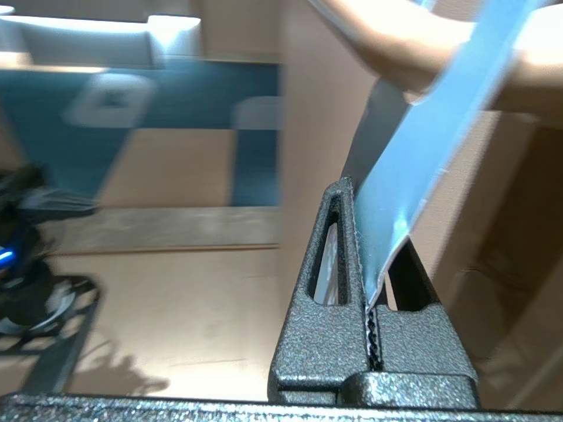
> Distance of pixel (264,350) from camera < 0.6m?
no
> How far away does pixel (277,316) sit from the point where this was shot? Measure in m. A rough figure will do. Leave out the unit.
1.2
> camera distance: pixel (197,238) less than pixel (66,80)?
yes
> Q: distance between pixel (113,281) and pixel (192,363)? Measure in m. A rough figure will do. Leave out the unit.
0.4
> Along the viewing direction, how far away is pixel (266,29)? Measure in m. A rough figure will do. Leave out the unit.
2.8
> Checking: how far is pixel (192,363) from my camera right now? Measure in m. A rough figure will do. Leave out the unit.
1.1
